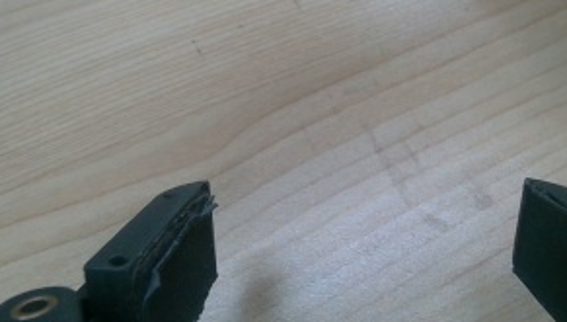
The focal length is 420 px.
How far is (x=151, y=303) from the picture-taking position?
2.72 inches

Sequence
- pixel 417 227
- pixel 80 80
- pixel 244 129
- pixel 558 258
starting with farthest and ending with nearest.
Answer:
pixel 80 80, pixel 244 129, pixel 417 227, pixel 558 258

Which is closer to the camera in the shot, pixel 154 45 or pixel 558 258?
pixel 558 258

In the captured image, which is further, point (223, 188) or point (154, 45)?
point (154, 45)

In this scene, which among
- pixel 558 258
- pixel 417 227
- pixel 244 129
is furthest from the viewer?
pixel 244 129

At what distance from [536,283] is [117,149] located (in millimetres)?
134

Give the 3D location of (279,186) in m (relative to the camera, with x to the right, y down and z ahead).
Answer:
(-0.001, 0.008, 0.137)

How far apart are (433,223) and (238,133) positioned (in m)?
0.07

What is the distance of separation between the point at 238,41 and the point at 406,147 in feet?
0.25

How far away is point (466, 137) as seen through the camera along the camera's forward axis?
0.13 meters

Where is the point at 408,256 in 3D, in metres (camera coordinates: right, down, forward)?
(0.037, 0.028, 0.121)

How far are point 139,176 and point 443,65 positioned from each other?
112 millimetres

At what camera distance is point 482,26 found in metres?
0.15

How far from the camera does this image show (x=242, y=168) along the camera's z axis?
14.2cm

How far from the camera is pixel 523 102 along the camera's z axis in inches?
5.38

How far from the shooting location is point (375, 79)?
0.15 meters

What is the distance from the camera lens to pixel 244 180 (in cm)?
14.0

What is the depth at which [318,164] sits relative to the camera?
13.8 cm

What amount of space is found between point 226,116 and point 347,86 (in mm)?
44

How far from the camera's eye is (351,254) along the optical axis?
0.12 metres

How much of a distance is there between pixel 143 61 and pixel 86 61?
0.91 inches

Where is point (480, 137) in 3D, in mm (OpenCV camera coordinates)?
(64, -8, 133)

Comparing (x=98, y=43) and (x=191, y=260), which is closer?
(x=191, y=260)
